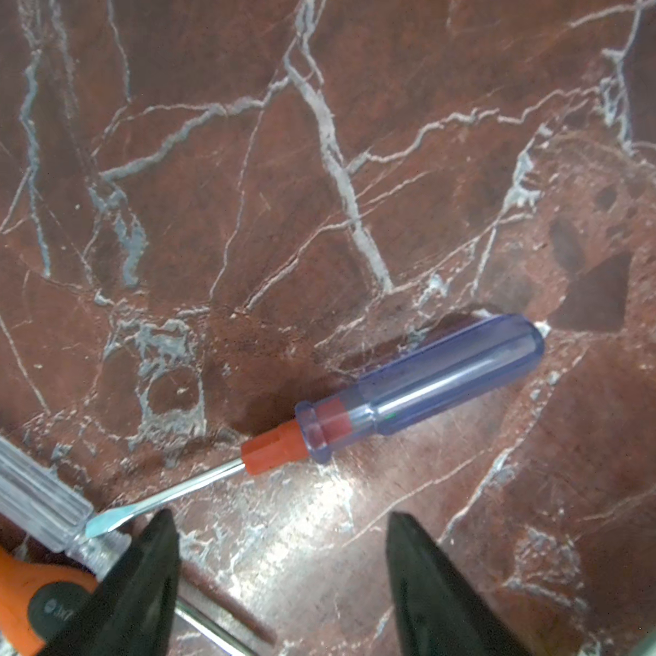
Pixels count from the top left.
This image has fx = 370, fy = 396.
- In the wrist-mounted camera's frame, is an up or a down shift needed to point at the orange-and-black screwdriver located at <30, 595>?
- Down
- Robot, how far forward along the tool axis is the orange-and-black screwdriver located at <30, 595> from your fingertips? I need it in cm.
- 1.1 cm
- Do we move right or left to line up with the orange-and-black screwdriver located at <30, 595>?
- Left
